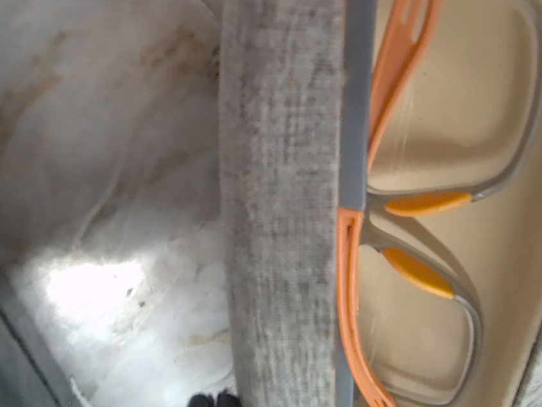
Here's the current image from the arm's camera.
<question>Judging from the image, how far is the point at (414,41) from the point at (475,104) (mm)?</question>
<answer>23 millimeters</answer>
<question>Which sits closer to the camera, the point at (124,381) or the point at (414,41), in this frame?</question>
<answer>The point at (414,41)</answer>
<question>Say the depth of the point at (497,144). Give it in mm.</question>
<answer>99 millimeters</answer>
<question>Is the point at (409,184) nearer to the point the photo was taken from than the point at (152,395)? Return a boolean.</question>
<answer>True</answer>
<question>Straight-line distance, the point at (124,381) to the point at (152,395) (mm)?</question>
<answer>12 millimeters</answer>
